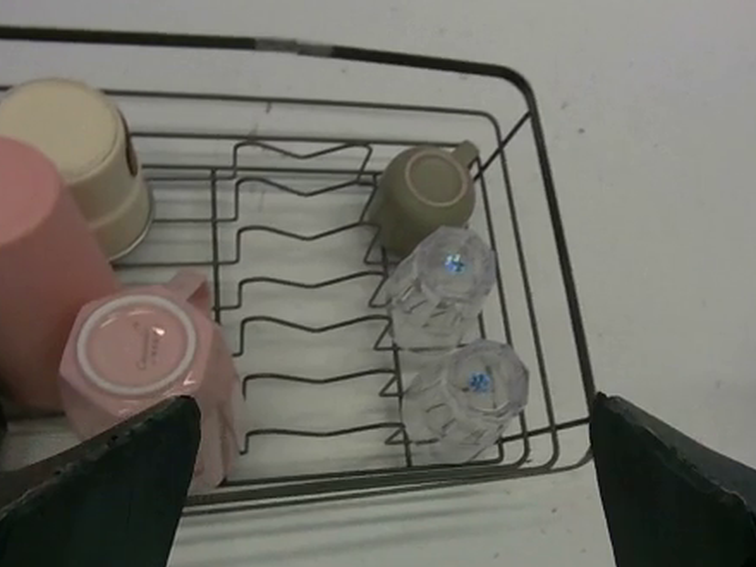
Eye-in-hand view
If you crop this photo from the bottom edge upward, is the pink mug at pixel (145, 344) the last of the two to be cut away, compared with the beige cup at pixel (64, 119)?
No.
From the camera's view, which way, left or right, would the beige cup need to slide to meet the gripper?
Right.
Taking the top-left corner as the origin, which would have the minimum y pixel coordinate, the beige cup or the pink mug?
The beige cup.
